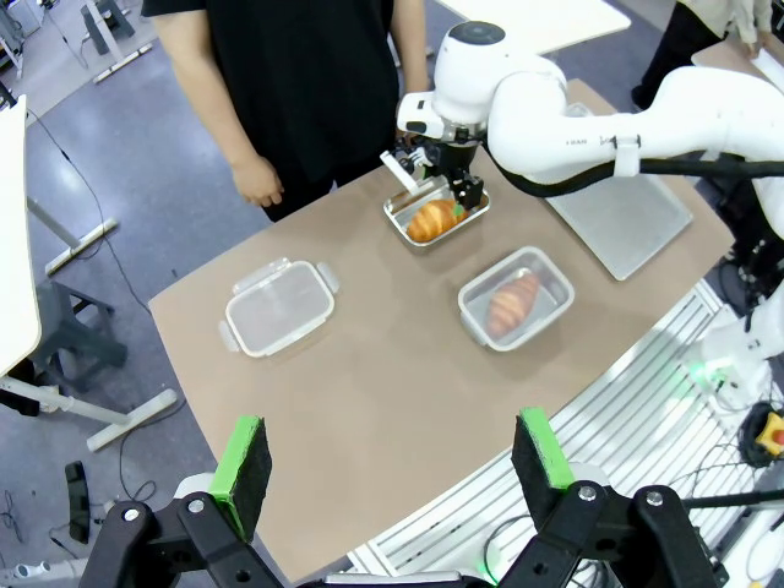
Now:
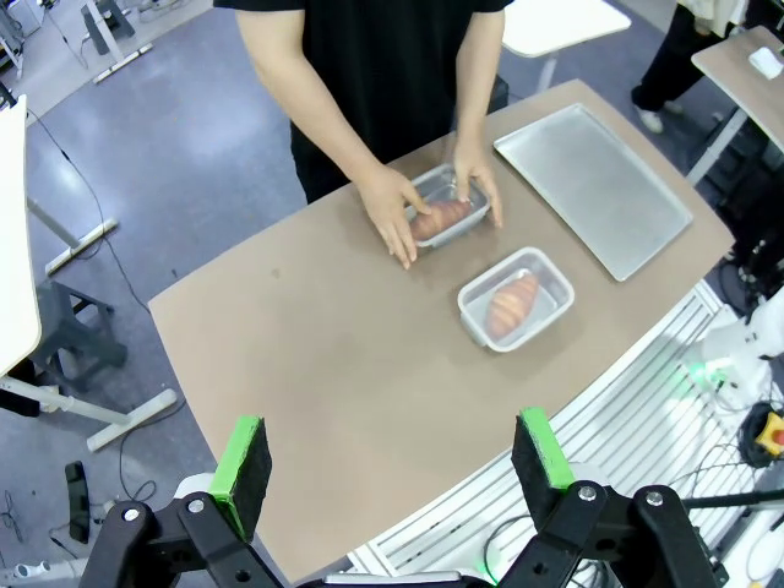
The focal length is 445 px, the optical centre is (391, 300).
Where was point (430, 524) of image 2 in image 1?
[430, 524]
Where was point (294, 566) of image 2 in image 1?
[294, 566]
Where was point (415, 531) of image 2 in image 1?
[415, 530]
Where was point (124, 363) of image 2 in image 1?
[124, 363]
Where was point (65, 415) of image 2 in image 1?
[65, 416]
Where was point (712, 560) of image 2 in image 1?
[712, 560]
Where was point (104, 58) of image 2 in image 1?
[104, 58]
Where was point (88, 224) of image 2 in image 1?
[88, 224]
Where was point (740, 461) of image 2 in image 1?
[740, 461]
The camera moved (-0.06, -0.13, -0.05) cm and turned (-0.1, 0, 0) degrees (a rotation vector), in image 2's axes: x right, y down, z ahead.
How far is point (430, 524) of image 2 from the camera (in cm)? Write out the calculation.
Match in image 1: (430, 524)
Lens distortion: too large to triangulate
Depth ≈ 77.0 cm
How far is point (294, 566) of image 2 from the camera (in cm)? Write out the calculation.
Match in image 1: (294, 566)
Lens distortion: too large to triangulate
Depth ≈ 62.6 cm
